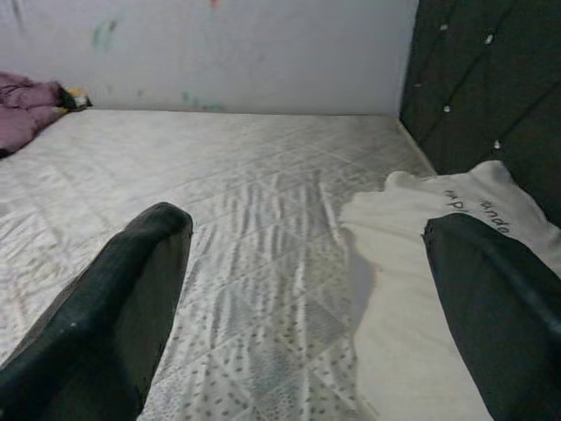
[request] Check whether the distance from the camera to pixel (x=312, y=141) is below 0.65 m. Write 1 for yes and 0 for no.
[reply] 0
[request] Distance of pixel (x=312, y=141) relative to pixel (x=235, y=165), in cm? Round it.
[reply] Approx. 29 cm.
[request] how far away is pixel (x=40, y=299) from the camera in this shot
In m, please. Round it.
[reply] Approx. 0.60 m.
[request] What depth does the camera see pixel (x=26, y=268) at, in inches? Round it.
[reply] Approx. 26 in.
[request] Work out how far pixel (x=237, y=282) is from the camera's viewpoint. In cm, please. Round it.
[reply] Approx. 63 cm.
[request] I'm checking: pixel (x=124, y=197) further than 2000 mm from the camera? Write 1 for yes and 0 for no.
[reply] 0
